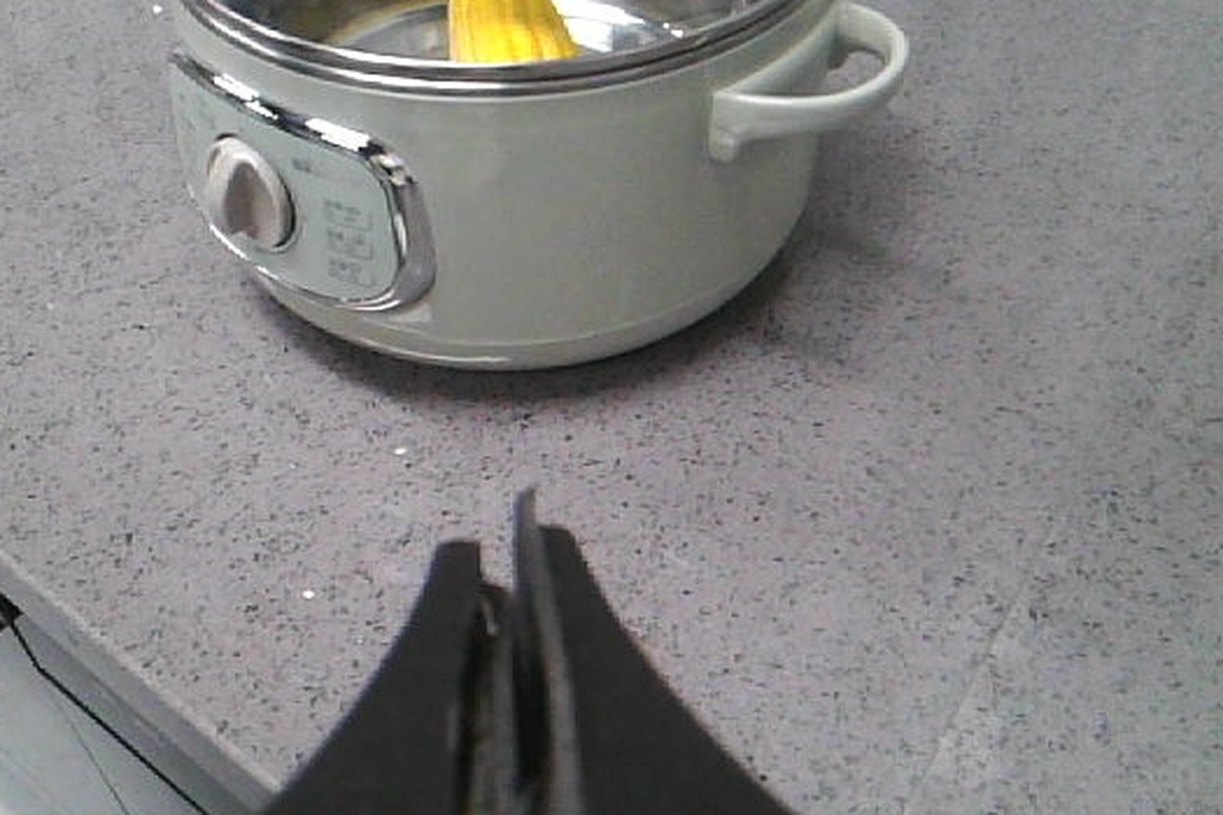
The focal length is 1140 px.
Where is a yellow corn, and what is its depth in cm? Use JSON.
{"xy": [502, 12], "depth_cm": 43.7}
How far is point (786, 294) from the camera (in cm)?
45.7
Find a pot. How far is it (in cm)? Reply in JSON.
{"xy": [553, 210], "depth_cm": 35.4}
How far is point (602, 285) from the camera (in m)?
0.378
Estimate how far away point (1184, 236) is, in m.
0.475
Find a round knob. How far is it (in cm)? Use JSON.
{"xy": [248, 199], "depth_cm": 37.5}
